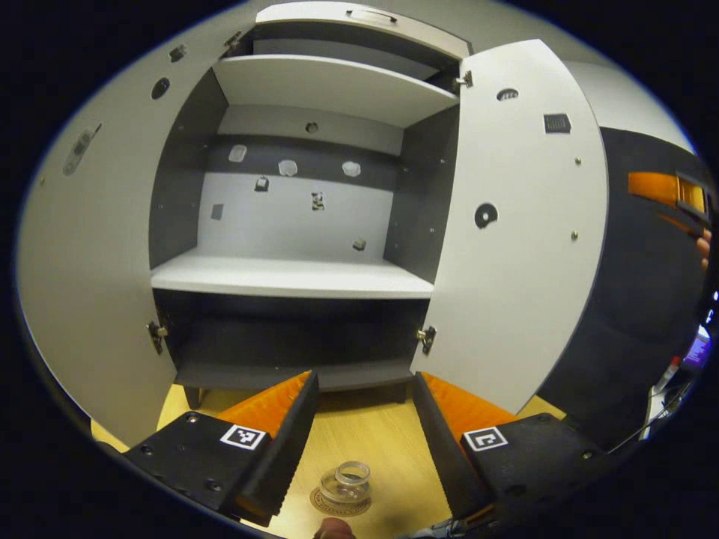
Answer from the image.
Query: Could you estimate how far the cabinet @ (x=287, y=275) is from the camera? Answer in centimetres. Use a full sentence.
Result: The estimated depth of the cabinet @ (x=287, y=275) from the camera is 35.9 cm.
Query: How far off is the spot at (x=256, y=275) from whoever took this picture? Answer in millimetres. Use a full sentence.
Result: From the lens, the spot at (x=256, y=275) is about 336 mm away.
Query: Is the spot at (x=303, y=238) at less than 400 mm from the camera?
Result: No
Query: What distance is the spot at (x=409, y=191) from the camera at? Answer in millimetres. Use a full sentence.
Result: The camera is separated from the spot at (x=409, y=191) by 516 mm.
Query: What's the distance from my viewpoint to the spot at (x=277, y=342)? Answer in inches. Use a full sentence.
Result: The estimated depth of the spot at (x=277, y=342) from the camera is 17.9 in.
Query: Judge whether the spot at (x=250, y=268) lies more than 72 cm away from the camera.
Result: No
